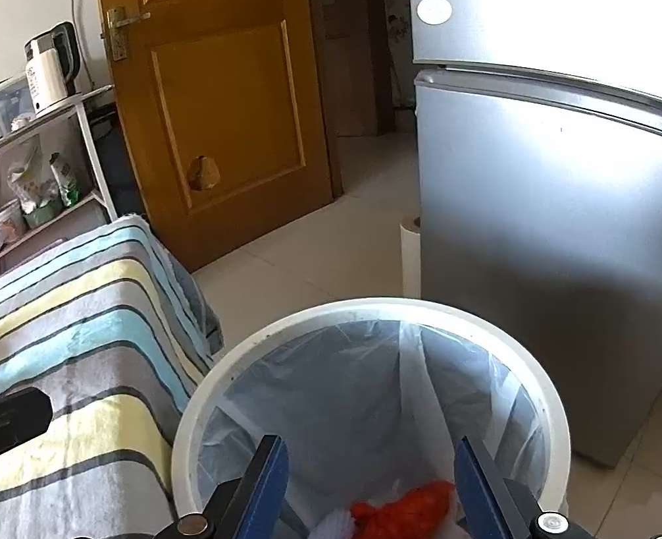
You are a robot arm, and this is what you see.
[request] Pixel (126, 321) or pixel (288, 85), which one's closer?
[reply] pixel (126, 321)
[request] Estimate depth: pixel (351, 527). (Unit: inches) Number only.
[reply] 11.9
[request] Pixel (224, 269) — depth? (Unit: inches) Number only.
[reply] 55.1
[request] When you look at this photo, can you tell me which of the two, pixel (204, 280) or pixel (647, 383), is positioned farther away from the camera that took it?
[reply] pixel (204, 280)
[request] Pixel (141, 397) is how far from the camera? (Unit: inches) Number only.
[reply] 8.9
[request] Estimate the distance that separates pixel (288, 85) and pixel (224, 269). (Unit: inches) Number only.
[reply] 28.7
